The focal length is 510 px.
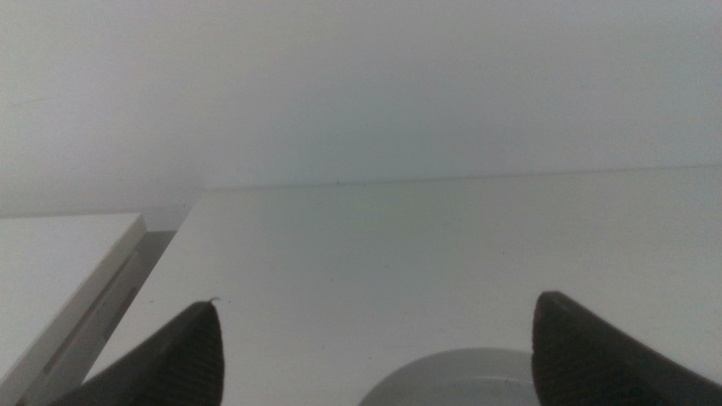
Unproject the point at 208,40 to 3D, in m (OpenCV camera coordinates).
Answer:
(-0.168, -0.181, 0.568)

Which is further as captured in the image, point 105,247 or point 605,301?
point 105,247

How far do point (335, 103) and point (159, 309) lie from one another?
0.977 ft

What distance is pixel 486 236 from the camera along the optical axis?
51.1 cm

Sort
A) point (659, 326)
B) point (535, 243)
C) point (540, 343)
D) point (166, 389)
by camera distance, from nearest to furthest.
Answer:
point (166, 389), point (540, 343), point (659, 326), point (535, 243)

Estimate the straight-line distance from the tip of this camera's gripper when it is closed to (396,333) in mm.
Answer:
280

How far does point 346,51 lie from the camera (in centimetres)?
57.0

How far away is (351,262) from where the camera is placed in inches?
19.00

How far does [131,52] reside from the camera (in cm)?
57.5

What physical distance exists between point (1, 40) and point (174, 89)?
0.19 meters

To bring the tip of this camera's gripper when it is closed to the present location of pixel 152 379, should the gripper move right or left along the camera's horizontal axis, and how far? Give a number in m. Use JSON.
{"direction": "left", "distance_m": 0.039}

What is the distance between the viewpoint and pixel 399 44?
1.856ft

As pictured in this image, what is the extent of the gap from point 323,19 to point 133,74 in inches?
8.92

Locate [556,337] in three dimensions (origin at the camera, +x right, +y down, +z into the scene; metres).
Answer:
(0.040, 0.028, 0.105)

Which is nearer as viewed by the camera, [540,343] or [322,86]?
[540,343]

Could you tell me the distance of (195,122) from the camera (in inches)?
24.01

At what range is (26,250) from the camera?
54.6 centimetres

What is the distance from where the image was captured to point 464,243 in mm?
503

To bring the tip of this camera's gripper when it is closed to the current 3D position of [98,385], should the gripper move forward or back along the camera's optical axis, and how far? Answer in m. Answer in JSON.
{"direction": "back", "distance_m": 0.037}

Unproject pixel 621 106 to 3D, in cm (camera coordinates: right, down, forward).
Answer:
(30.3, -11.2, 59.7)

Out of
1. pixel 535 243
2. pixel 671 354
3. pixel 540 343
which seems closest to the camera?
pixel 540 343

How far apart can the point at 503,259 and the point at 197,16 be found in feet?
1.34

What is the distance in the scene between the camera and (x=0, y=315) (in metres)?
0.44

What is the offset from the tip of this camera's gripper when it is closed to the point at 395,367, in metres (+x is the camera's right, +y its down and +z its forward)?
(0.021, 0.084, 0.240)

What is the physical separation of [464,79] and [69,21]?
44.0 cm

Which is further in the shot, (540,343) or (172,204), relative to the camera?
(172,204)

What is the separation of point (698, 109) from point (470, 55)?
0.28 m
